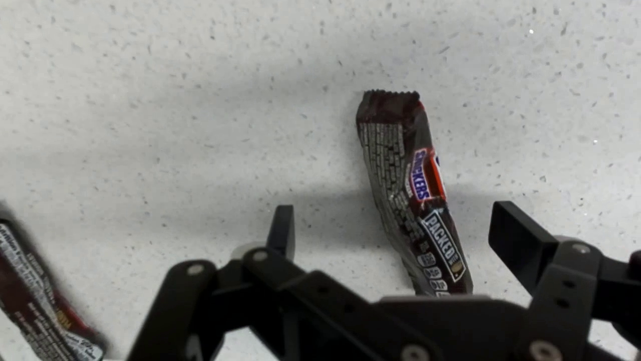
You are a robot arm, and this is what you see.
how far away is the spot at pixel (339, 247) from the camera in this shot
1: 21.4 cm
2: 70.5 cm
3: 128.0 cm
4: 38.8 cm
1
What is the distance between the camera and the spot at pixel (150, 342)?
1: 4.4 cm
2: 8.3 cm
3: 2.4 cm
2
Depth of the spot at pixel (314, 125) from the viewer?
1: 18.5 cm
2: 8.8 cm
1
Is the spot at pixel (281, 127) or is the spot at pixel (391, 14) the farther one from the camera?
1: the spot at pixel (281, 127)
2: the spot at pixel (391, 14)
1
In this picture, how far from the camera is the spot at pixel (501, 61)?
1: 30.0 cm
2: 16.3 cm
2
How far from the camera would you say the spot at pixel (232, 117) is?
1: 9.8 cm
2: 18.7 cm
2
